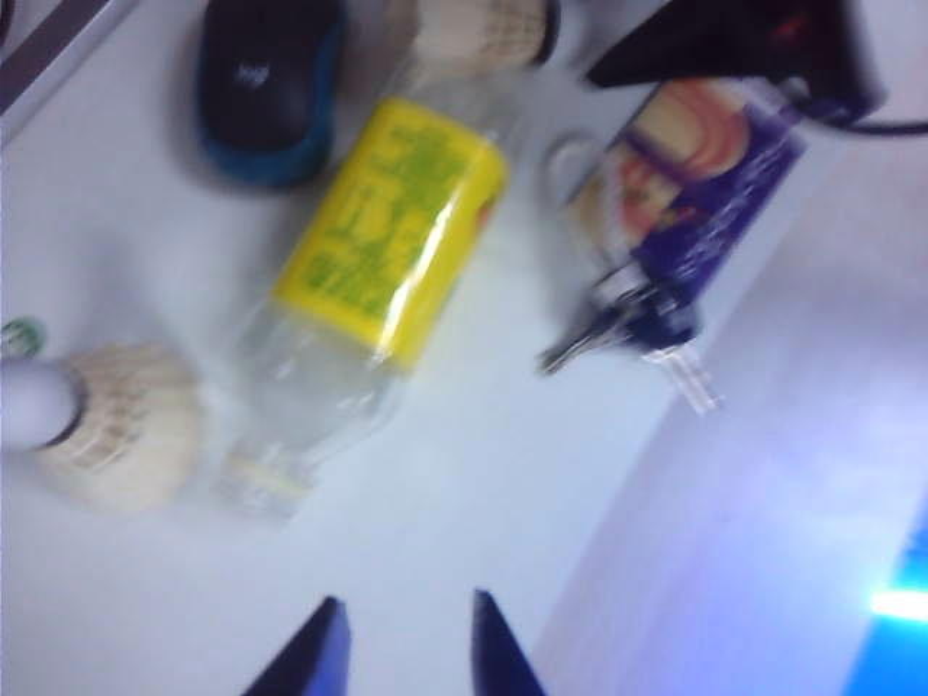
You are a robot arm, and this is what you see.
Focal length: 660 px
How far does the bottle at column 337, row 337 sit from the gripper fingertips (cm)?
Answer: 13.3
